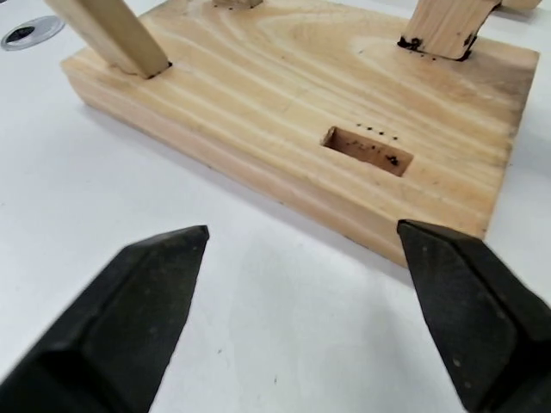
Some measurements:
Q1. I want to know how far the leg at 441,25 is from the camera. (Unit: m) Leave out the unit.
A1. 0.156

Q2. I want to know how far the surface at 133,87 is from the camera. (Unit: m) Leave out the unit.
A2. 0.164

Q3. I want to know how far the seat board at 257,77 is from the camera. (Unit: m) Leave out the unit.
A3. 0.163

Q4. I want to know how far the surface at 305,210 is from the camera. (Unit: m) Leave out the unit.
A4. 0.143

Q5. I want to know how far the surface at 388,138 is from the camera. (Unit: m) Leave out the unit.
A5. 0.133

